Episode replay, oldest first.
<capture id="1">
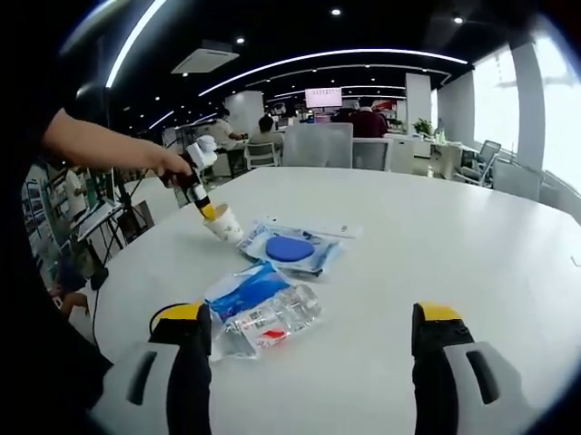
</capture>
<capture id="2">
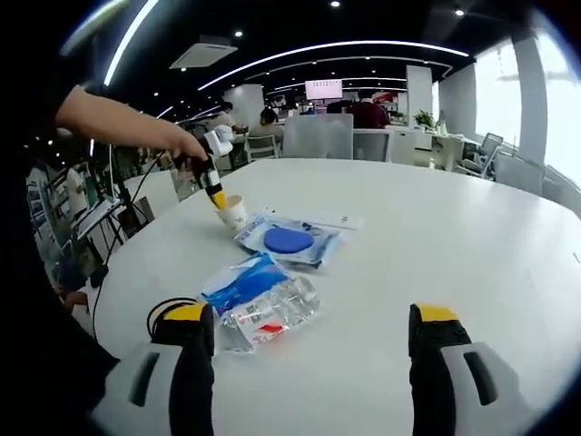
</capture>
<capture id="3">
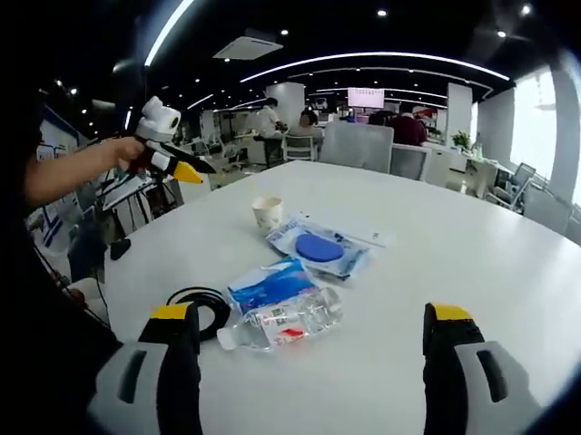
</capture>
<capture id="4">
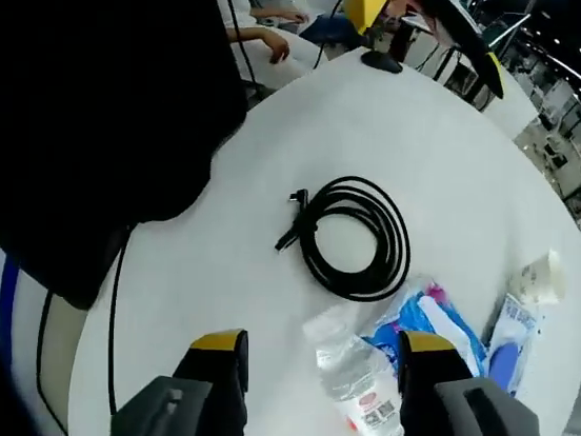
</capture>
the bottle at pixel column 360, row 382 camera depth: 4.7 inches.
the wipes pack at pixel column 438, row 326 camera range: 5.6 inches.
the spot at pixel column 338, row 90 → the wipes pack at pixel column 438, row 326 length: 14.9 inches.
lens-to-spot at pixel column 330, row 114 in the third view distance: 131.9 inches.
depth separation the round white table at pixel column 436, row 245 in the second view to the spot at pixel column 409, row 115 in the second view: 147.7 inches.
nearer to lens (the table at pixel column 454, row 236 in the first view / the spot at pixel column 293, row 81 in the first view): The table at pixel column 454, row 236 in the first view.
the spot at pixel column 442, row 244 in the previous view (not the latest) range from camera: 16.6 inches.
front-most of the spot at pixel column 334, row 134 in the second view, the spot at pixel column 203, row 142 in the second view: The spot at pixel column 203, row 142 in the second view.
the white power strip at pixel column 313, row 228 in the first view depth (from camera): 20.1 inches.
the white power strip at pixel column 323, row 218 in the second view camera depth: 19.4 inches.
